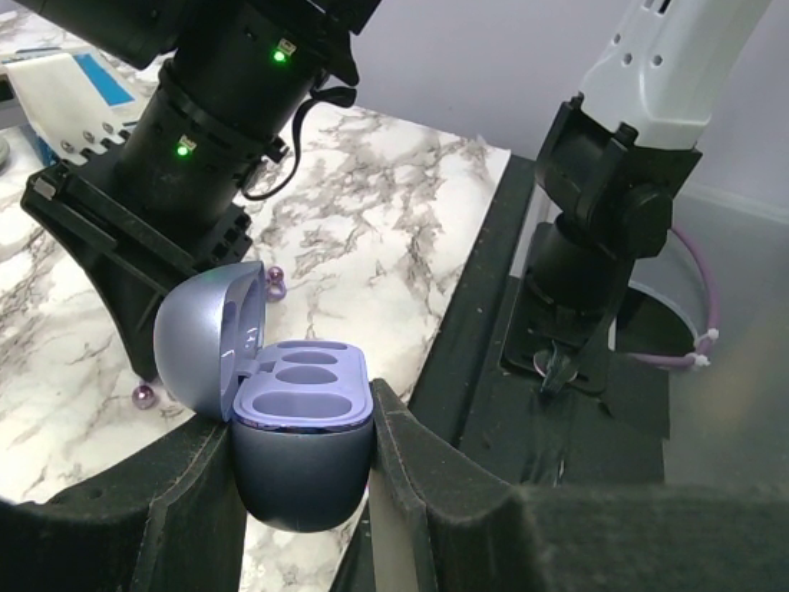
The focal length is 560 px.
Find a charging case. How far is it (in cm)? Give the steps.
Location: (296, 404)
Edges: (200, 274), (355, 507)
Span in the image = sqrt((355 - 200)^2 + (507 - 274)^2) = 280 px
True span: about 5.3 cm
Depth = focal length * true span / span in the image = 560 * 5.3 / 280 = 10.6 cm
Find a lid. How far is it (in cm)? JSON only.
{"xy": [210, 321], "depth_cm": 9.7}
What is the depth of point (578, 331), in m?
0.405
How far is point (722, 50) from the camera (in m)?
0.287
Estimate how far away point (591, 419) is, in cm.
35.9
